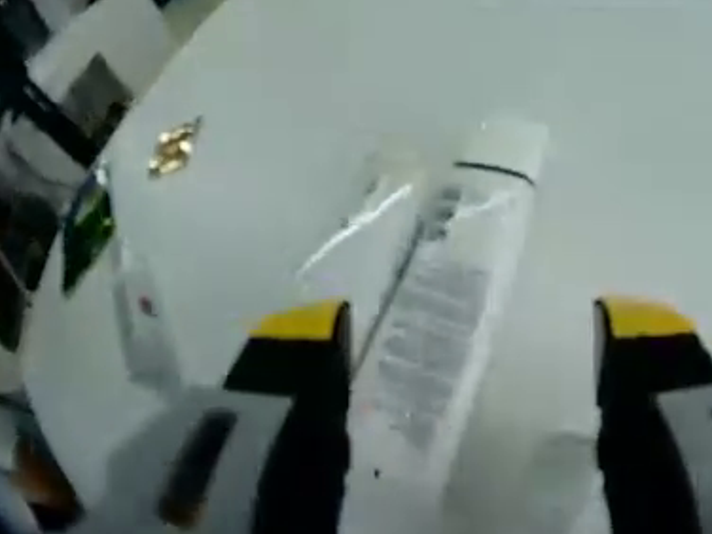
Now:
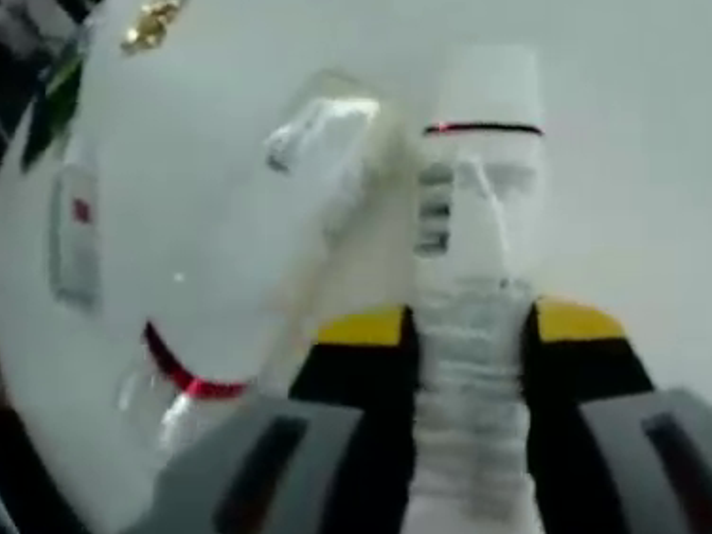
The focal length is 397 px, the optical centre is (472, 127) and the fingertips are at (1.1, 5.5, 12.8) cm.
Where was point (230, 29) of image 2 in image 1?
[251, 143]
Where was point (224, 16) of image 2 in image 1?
[238, 132]
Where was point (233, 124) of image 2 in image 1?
[278, 215]
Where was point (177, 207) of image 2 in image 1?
[242, 289]
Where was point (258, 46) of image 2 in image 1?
[281, 152]
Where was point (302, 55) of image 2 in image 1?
[322, 153]
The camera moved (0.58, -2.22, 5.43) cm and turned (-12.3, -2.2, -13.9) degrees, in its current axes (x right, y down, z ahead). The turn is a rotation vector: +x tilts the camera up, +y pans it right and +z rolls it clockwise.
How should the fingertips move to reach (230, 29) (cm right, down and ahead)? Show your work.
In image 1: (251, 143)
Lens distortion: too large to triangulate
Estimated depth ≈ 21.9 cm
Right of the camera ≈ -15.8 cm
Down from the camera ≈ -6.4 cm
From the fingertips = (right, down, depth) - fingertips = (-15.8, -6.4, 21.9) - (1.1, 5.5, 12.8) = (-16.9, -11.9, 9.1) cm
Between the fingers? no
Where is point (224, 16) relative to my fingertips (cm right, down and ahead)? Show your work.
In image 1: (238, 132)
Lens distortion: too large to triangulate
Estimated depth ≈ 22.9 cm
Right of the camera ≈ -17.2 cm
Down from the camera ≈ -7.7 cm
From the fingertips = (right, down, depth) - fingertips = (-17.2, -7.7, 22.9) - (1.1, 5.5, 12.8) = (-18.3, -13.2, 10.1) cm
Between the fingers? no
